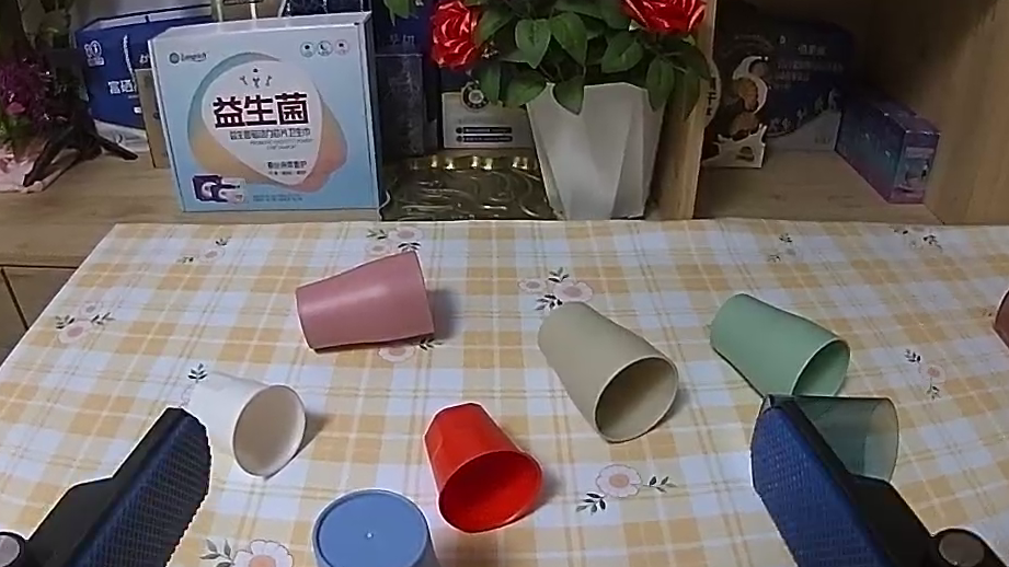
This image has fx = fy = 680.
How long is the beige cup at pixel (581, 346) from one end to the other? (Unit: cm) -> 11.9 centimetres
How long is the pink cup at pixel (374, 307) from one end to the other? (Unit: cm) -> 10.6 centimetres
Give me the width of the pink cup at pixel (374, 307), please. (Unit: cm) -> 6.7 centimetres
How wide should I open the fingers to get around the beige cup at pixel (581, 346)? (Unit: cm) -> 6.4 centimetres
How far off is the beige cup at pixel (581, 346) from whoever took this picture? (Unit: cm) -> 47.3 centimetres
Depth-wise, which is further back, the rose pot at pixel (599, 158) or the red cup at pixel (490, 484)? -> The rose pot
